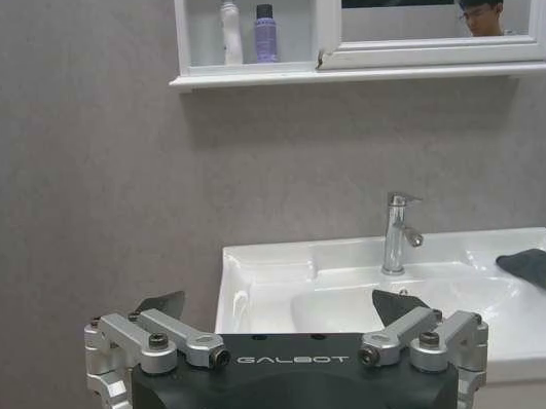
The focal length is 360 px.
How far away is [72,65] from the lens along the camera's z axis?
2.439 ft

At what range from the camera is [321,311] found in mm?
767

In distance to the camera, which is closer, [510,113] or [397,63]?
[397,63]

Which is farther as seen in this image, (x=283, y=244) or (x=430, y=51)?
(x=283, y=244)

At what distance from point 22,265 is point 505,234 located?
1.19 m

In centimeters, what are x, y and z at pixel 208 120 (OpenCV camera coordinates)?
(-14.8, -19.0, 79.9)

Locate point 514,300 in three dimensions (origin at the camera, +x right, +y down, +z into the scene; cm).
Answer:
(49.9, 19.9, 77.4)

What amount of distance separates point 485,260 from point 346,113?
1.573 feet

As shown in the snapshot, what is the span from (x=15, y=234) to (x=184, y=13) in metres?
0.63

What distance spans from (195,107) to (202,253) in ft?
1.12

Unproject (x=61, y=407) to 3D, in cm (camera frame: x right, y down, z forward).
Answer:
(-55.4, 53.3, 89.3)

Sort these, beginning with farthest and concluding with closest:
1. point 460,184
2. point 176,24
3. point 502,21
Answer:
point 460,184, point 502,21, point 176,24

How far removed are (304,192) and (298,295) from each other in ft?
0.79

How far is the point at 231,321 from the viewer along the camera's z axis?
2.032 ft

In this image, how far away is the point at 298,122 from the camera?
0.83 metres

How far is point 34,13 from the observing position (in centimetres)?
71.4

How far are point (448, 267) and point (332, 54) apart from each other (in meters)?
0.56

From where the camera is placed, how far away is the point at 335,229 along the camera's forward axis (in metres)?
0.89

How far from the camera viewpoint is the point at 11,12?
2.321 feet

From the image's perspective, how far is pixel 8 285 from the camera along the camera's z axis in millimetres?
815

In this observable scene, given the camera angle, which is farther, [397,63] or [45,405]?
[45,405]

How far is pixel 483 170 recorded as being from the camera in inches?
35.68

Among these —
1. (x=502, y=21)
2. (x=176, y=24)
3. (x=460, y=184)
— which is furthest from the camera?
(x=460, y=184)
